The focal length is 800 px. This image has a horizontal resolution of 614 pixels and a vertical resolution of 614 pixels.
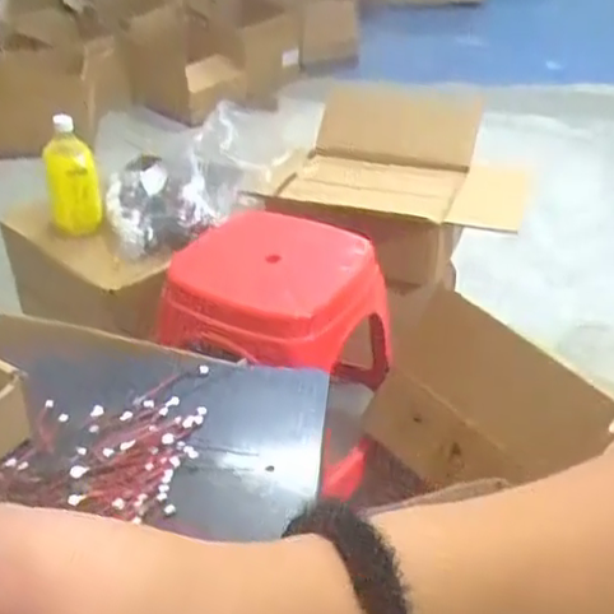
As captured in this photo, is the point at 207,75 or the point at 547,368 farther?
the point at 207,75

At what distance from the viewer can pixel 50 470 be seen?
46.8 centimetres

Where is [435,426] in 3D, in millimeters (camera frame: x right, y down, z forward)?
(189, 176, 1166)

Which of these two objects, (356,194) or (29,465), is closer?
(29,465)

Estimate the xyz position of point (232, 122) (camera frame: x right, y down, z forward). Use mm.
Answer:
(-123, -303, 1322)

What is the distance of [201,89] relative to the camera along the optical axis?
2432 millimetres

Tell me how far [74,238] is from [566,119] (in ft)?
6.495

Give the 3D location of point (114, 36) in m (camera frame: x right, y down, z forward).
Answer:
(-0.641, -0.900, 2.680)

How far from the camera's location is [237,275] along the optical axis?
1.176 m

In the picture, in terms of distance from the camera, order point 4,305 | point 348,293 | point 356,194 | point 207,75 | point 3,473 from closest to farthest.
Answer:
point 3,473
point 348,293
point 356,194
point 4,305
point 207,75

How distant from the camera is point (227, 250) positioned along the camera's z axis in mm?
1163

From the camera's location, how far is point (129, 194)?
1394 millimetres

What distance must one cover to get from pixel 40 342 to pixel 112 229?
33.4 centimetres

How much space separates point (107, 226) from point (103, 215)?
0.021 meters

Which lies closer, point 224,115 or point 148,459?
point 148,459

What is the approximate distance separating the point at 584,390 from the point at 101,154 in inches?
68.60

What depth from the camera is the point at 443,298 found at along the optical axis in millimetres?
1048

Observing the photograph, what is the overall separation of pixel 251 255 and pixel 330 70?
163.2cm

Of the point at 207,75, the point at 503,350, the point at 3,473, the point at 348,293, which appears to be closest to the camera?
the point at 3,473

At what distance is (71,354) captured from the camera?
1031 mm

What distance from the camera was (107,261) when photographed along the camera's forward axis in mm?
1334

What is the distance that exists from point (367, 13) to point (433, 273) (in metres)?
1.452

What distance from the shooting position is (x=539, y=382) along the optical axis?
1.099 m
